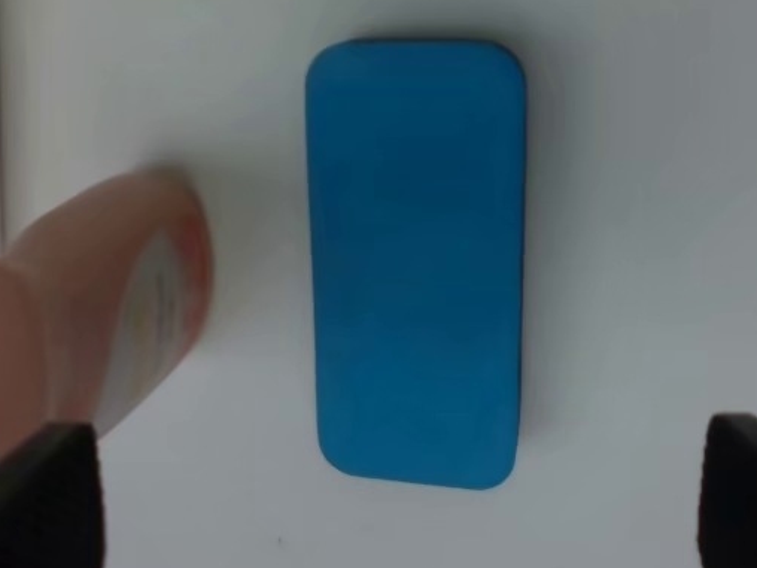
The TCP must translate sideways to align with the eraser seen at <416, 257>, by 0.6 cm right.
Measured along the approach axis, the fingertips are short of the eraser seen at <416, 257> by 9.5 cm.
